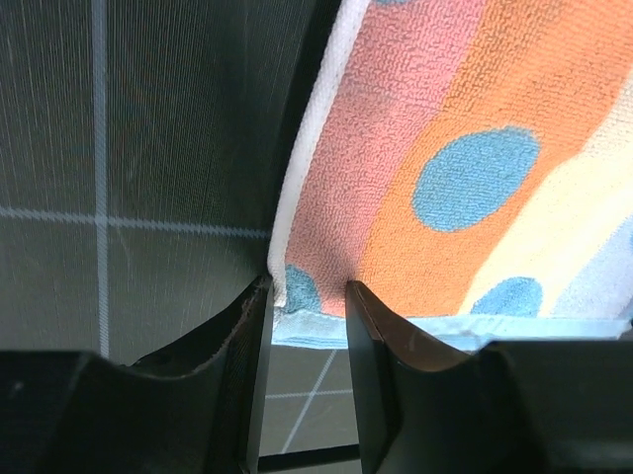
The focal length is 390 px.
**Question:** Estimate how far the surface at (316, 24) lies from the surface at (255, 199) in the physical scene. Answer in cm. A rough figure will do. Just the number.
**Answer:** 6

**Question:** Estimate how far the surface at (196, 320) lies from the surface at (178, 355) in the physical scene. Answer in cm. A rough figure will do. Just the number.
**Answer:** 9

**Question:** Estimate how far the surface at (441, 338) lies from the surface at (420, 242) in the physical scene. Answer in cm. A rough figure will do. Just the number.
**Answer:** 7

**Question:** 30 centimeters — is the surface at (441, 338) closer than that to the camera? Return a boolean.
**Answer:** True

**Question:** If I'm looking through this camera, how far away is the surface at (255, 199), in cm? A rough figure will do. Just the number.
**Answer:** 13

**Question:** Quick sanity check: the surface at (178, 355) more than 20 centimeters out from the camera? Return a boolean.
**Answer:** False

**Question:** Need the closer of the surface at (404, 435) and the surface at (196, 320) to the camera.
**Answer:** surface at (404, 435)

